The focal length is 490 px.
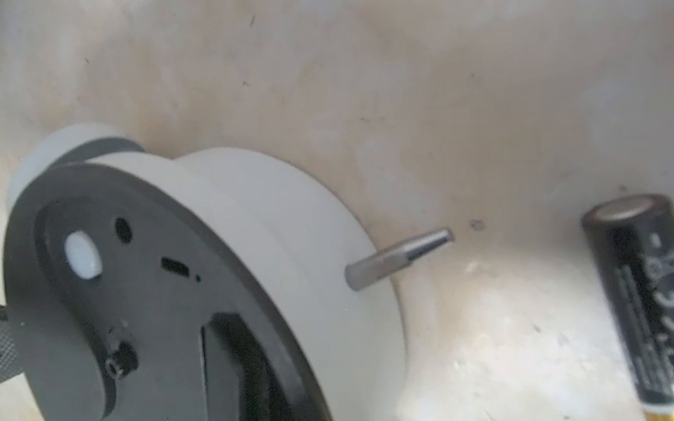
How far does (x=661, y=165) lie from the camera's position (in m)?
0.101

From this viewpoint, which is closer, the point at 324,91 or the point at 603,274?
the point at 603,274

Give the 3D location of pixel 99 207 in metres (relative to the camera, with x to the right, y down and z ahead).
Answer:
(-0.051, 0.000, 0.098)

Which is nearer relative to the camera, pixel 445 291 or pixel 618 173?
pixel 618 173

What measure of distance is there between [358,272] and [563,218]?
0.044 metres

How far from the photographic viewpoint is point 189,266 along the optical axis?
0.090 m

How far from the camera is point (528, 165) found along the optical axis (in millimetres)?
111

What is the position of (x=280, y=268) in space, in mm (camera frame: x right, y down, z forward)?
(-11, 10, 92)

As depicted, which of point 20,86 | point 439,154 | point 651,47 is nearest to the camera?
point 651,47

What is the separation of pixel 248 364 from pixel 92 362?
51 mm

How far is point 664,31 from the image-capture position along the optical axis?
9.4cm

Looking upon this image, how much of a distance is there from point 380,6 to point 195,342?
0.081m

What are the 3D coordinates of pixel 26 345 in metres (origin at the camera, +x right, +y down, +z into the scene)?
(-0.090, 0.037, 0.128)

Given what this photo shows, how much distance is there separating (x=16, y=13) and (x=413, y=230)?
17.6 centimetres

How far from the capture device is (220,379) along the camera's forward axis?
90mm

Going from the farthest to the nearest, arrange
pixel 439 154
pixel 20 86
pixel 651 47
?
pixel 20 86
pixel 439 154
pixel 651 47

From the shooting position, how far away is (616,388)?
0.118 meters

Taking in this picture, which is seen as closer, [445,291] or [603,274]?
[603,274]

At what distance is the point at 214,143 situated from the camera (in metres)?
0.151

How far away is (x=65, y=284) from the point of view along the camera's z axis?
11.4 cm

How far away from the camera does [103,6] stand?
0.155 m

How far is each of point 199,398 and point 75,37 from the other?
5.32 inches

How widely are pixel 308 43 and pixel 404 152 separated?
36 mm
